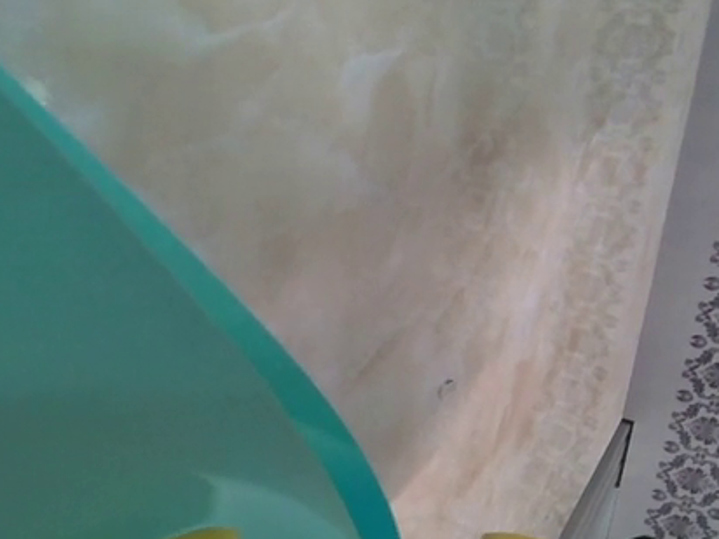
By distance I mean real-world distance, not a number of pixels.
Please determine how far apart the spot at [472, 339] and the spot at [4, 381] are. 160 mm
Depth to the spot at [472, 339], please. 214 mm
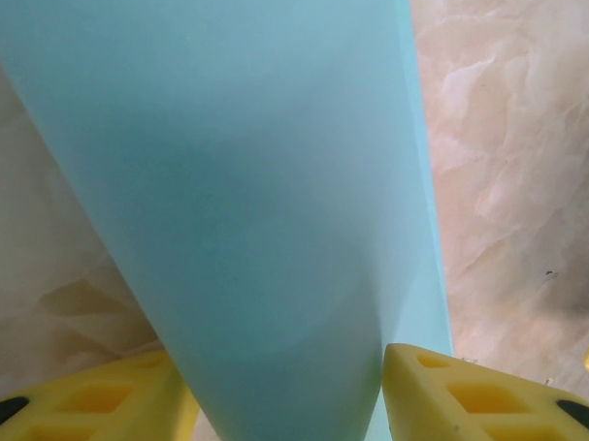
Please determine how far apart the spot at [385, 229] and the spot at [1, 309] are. 87 mm
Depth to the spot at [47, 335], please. 74 mm
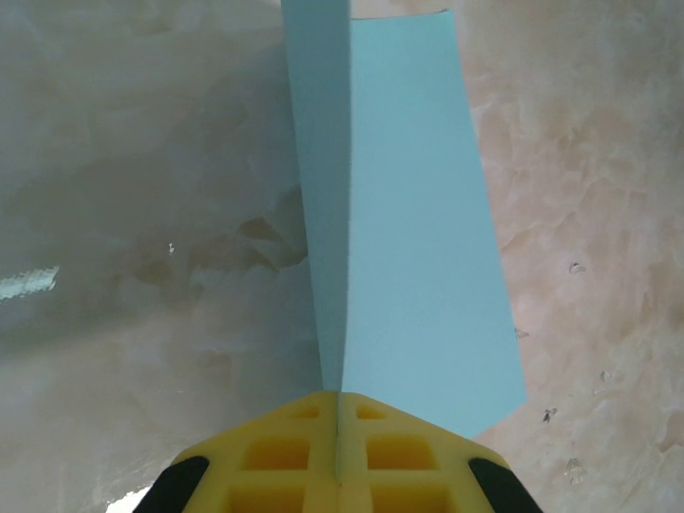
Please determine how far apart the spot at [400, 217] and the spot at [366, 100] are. 48 mm
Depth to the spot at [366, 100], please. 163 mm
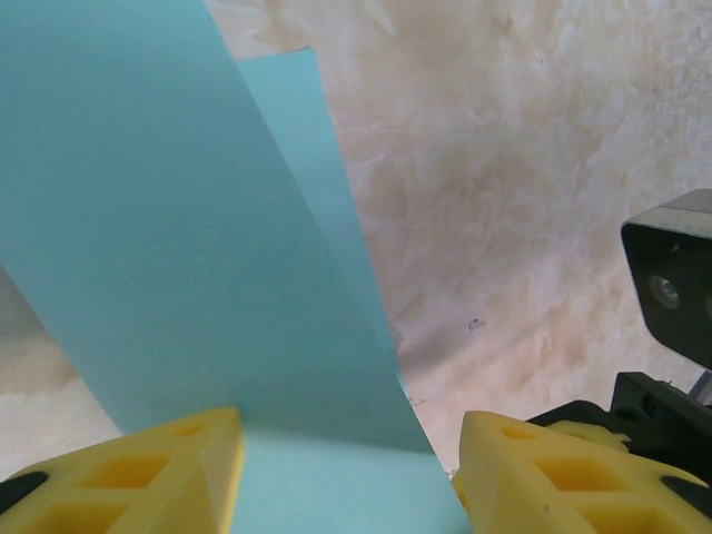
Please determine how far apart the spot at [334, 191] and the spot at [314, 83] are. 39 mm
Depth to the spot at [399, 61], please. 181 mm
